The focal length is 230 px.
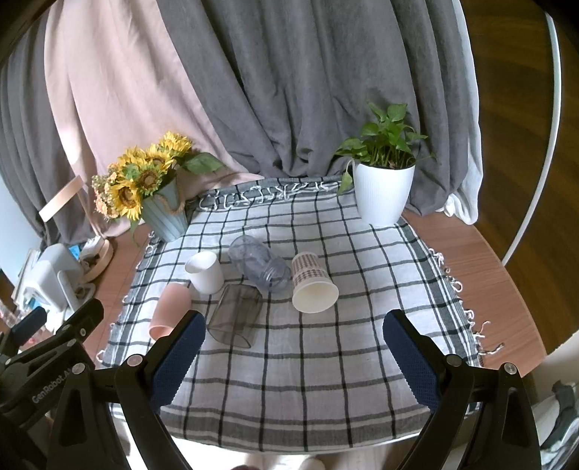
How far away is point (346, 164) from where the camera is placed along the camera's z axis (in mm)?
632

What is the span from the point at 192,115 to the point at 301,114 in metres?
0.301

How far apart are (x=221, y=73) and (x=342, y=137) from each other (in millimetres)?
362

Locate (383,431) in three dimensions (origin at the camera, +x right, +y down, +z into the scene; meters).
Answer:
(0.123, 0.258, 0.200)

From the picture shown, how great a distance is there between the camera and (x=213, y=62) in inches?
15.32

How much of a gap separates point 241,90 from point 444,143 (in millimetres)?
465

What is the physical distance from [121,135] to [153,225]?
0.953ft

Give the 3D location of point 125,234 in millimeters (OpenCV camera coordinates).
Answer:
(-593, -12, 680)

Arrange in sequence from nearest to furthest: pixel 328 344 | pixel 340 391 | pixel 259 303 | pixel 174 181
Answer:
1. pixel 340 391
2. pixel 328 344
3. pixel 259 303
4. pixel 174 181

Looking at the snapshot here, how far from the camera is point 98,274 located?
1.717 feet

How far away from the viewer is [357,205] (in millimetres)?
537

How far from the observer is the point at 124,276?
0.513m

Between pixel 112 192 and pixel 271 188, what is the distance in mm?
423

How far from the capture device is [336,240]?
49.5 cm

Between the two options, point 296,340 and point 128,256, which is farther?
point 128,256

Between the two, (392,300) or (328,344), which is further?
(392,300)

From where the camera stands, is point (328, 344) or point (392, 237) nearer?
point (328, 344)

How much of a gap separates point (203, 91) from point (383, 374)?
0.682 meters

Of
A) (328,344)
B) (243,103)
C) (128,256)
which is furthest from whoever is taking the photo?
(128,256)

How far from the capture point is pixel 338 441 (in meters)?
0.204

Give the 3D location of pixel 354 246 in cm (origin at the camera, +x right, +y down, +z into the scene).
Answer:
(13.6, 2.3, 47.3)

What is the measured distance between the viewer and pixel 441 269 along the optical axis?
0.384 metres

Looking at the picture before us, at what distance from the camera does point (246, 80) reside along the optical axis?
44.4 centimetres
